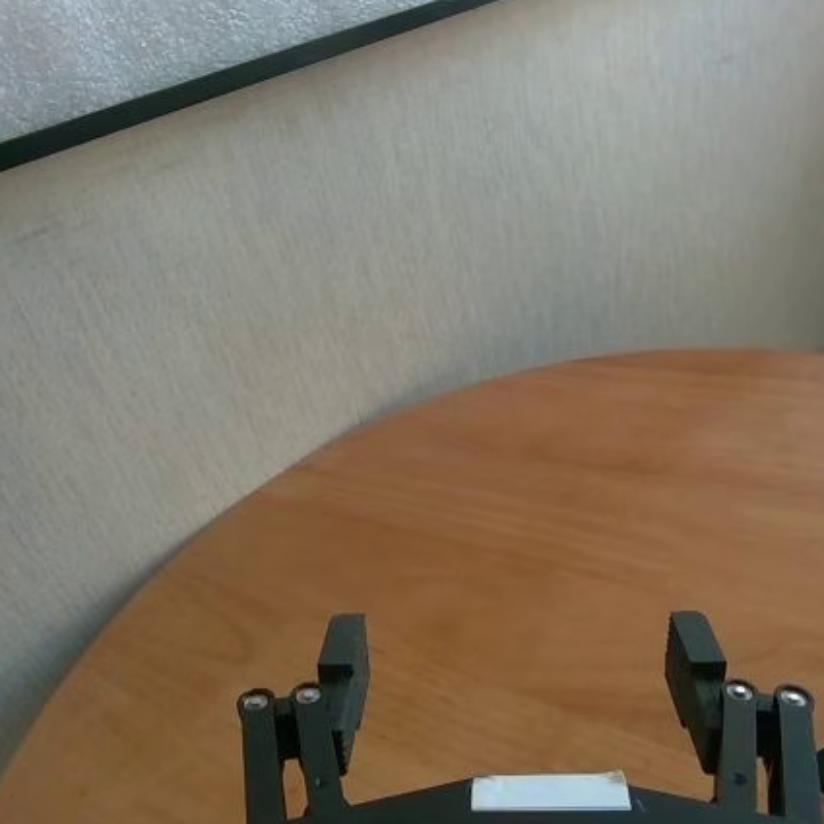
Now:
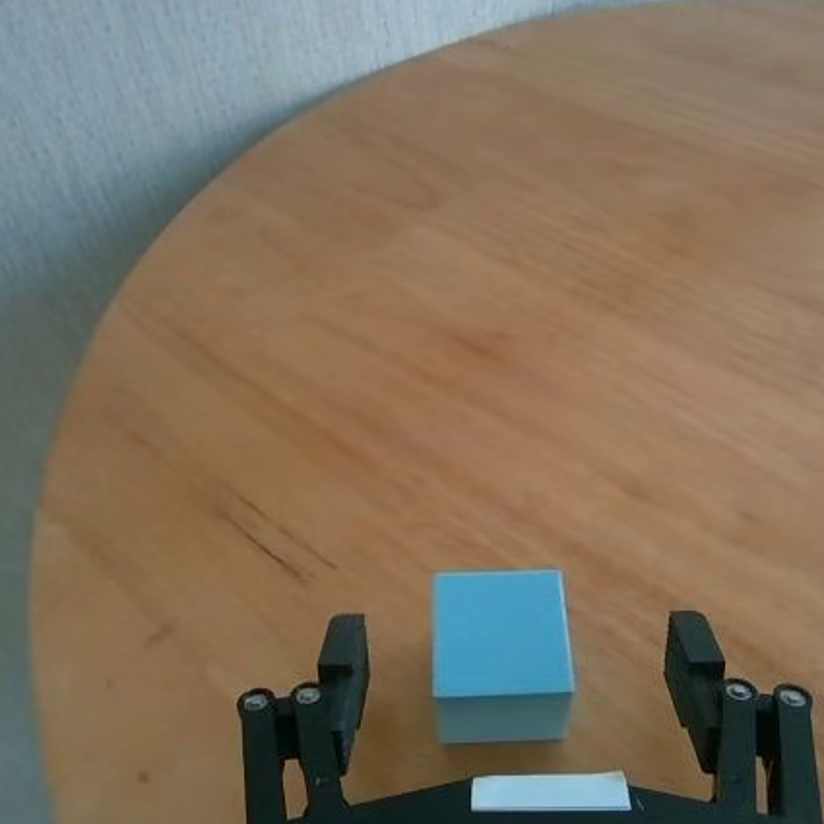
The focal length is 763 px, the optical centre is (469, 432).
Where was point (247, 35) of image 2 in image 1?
[94, 535]
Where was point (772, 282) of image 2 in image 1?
[517, 678]
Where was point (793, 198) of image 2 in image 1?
[538, 582]
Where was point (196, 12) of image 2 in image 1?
[47, 535]
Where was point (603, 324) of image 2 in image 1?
[378, 758]
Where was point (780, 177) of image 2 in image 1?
[529, 561]
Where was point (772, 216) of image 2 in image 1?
[520, 606]
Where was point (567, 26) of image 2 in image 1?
[369, 436]
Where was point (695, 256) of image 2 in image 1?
[456, 665]
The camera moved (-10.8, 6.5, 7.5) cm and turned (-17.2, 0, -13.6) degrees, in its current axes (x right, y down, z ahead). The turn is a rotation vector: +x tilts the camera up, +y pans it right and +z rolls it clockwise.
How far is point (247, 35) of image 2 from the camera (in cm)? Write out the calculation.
In image 1: (94, 535)
Lens distortion: small
Corrected for the turn = (94, 535) rotated by (17.2, 0, 13.6) degrees = (99, 212)
Disparity in y = 212 - 35 = 177 px
Pixels from centre = 212 - 432 = -220 px
Depth = (focal length · move down - pixels from centre · move ahead) / disparity = (763 · 6.5 - (-220) · 7.5) / 177 = (4959.5 - (-1650)) / 177 = 6609.5 / 177 = 37.3 cm
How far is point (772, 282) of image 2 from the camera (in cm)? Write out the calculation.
In image 1: (517, 678)
Lens distortion: small
Corrected for the turn = (517, 678) rotated by (17.2, 0, 13.6) degrees = (485, 447)
Disparity in x = 485 - 772 = -287 px
Pixels from centre = 485 - 469 = 16 px
Depth = (focal length · move right - pixels from centre · move ahead) / disparity = (763 · (-10.8) - 16 · 7.5) / (-287) = (-8240.4 - 120) / (-287) = -8360.4 / (-287) = 29.1 cm
